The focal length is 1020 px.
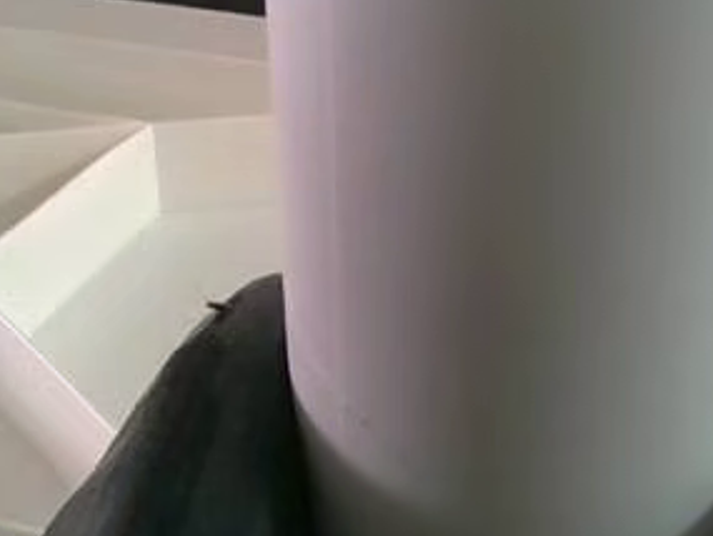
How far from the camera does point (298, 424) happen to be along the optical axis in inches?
2.76

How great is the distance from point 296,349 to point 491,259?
0.02 m

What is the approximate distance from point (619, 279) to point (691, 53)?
1.3 cm

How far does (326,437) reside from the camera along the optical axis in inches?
2.65

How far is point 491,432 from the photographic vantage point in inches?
2.35

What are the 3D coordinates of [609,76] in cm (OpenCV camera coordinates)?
(1.3, -1.0, 5.2)

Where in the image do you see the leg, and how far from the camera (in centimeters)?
(569,58), 5.1 centimeters

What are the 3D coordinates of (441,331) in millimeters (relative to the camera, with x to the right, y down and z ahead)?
(5, 4, 58)

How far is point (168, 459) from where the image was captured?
0.214ft

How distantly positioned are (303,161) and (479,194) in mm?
13

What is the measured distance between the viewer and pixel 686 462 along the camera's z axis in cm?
6.1

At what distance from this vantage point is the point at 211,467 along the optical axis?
0.211 ft

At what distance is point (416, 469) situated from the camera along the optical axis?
6.3 centimetres

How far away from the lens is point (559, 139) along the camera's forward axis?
53 millimetres
